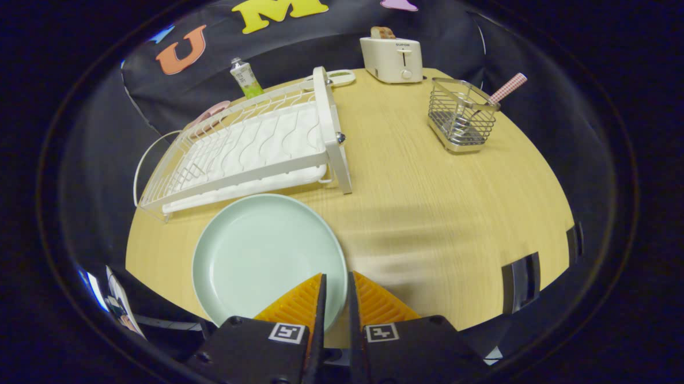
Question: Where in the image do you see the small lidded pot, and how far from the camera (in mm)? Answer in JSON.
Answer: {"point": null, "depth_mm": null}

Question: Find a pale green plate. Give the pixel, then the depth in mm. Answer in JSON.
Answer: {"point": [259, 255], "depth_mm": 185}

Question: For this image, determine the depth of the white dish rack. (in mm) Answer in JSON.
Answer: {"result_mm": 305}

